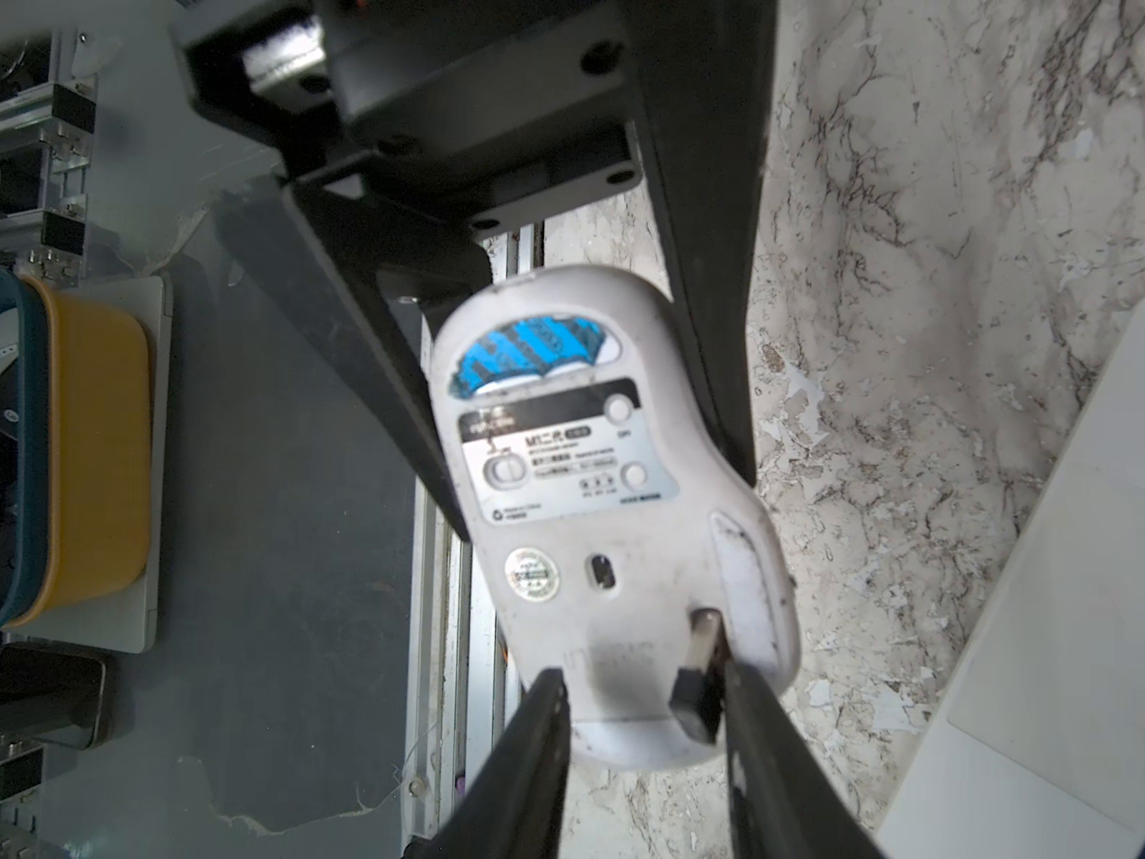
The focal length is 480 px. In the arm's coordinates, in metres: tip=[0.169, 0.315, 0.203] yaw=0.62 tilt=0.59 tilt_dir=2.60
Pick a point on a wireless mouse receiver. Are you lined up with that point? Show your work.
Wireless mouse receiver: pixel (700, 670)
Where the gripper would land: (640, 697)
Error right in the picture ≈ 0.014 m
Error up in the picture ≈ 0.010 m
Picture right, in the arm's axes = (cos(yaw), sin(yaw)) = (cos(0.62), sin(0.62)) = (0.814, 0.581)
Picture up, in the arm's axes = (-sin(yaw), cos(yaw)) = (-0.581, 0.814)
Move = error right · picture right + error up · picture up = 0.014 · (0.814, 0.581) + 0.010 · (-0.581, 0.814) = (0.006, 0.016) m
Target = tip + move = (0.169, 0.315) + (0.006, 0.016) = (0.175, 0.331) m
Distance to move = √(0.006² + 0.016²) = 0.017 m
Lined up (within 0.02 m)? 0.017 < 0.02, so yes
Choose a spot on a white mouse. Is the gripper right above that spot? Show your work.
White mouse: pixel (584, 477)
Where the gripper would land: (640, 697)
Error right in the picture ≈ -0.008 m
Error up in the picture ≈ 0.041 m
Picture right, in the arm's axes = (cos(yaw), sin(yaw)) = (cos(0.62), sin(0.62)) = (0.814, 0.581)
Picture up, in the arm's axes = (-sin(yaw), cos(yaw)) = (-0.581, 0.814)
Move = error right · picture right + error up · picture up = -0.008 · (0.814, 0.581) + 0.041 · (-0.581, 0.814) = (-0.030, 0.029) m
Target = tip + move = (0.169, 0.315) + (-0.030, 0.029) = (0.139, 0.344) m
Distance to move = √((-0.030)² + 0.029²) = 0.042 m
Lined up (within 0.02 m)? 0.042 ≥ 0.02, so no
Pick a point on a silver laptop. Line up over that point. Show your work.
Silver laptop: pixel (1135, 595)
Where the gripper would land: (640, 697)
Error right in the picture ≈ 0.192 m
Error up in the picture ≈ -0.013 m, ignoring height (the point only appears above the landing spot because of the viewpoint)
Picture right, in the arm's axes = (cos(yaw), sin(yaw)) = (cos(0.62), sin(0.62)) = (0.814, 0.581)
Picture up, in the arm's axes = (-sin(yaw), cos(yaw)) = (-0.581, 0.814)
Move = error right · picture right + error up · picture up = 0.192 · (0.814, 0.581) + (-0.013) · (-0.581, 0.814) = (0.164, 0.101) m
Target = tip + move = (0.169, 0.315) + (0.164, 0.101) = (0.333, 0.416) m
Distance to move = √(0.164² + 0.101²) = 0.193 m
Lined up before the move (within 0.02 m)? 0.193 ≥ 0.02, so no
